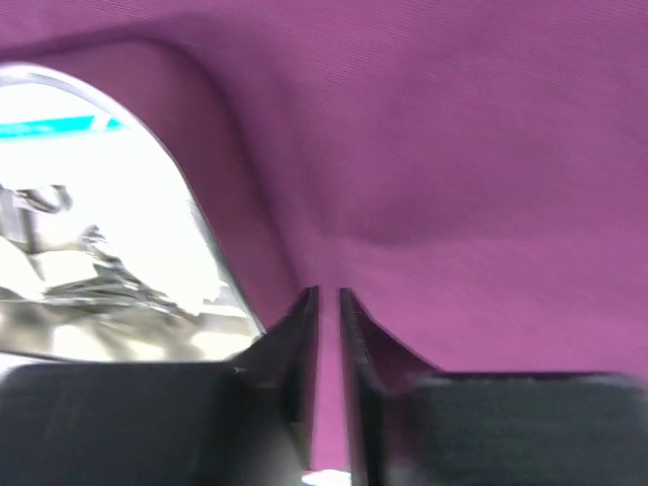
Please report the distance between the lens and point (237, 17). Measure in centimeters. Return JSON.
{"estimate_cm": 11.2}
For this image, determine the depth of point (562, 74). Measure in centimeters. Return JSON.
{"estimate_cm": 10.1}
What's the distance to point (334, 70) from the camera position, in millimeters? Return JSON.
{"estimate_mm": 115}
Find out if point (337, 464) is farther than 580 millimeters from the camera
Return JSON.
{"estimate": false}
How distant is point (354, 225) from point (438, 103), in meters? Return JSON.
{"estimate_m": 0.057}
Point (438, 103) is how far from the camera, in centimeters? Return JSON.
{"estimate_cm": 11.4}
